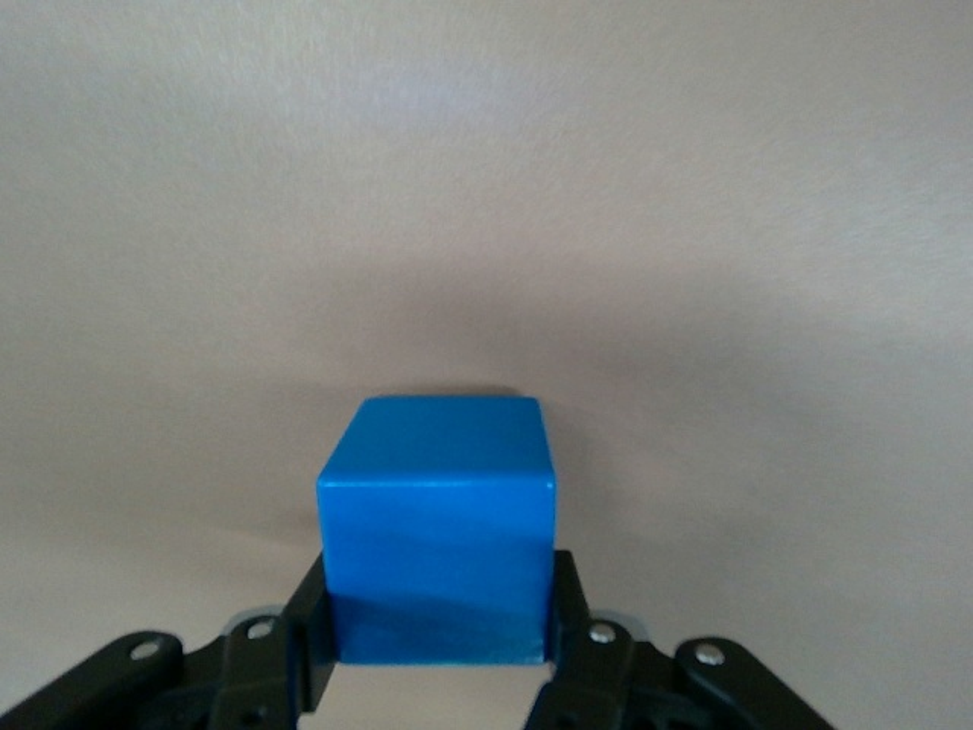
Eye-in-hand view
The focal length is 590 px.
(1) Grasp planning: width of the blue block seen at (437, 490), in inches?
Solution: 2
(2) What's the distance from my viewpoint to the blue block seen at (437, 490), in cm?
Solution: 12
